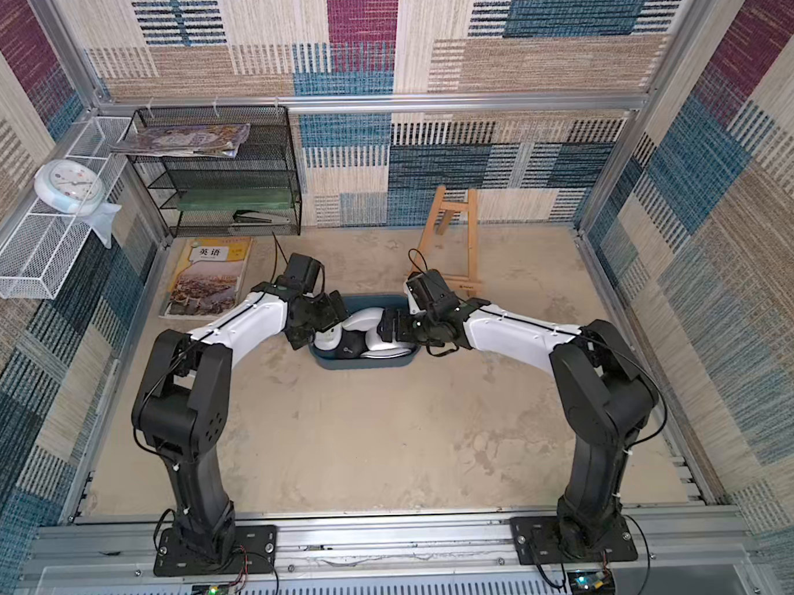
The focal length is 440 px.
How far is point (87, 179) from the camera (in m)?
0.787
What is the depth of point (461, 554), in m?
0.746
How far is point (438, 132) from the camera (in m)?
1.045
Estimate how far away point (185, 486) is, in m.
0.564
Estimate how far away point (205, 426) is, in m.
0.492
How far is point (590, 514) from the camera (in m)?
0.627
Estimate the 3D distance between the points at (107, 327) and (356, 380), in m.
0.576
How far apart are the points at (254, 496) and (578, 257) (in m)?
0.967
